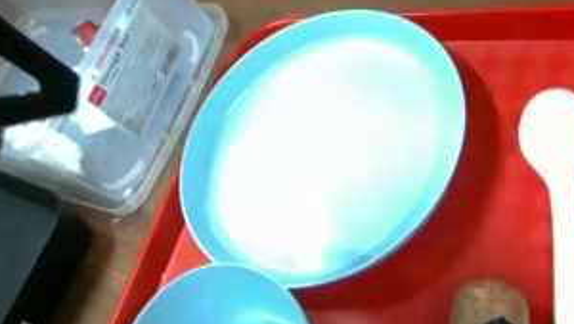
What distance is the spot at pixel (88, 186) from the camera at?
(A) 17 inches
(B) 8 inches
A
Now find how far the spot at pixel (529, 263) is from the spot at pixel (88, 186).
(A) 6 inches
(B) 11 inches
B
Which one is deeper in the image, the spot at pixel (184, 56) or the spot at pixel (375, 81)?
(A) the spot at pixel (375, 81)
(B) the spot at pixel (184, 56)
B
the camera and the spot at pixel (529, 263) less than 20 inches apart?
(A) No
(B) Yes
B
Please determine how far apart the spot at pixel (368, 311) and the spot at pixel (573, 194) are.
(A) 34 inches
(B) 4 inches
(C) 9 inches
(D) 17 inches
B
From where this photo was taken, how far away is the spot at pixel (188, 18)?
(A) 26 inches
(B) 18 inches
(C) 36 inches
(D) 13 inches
B
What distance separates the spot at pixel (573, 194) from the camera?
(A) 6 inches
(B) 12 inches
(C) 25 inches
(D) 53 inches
B
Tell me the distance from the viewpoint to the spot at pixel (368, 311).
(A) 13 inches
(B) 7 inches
A
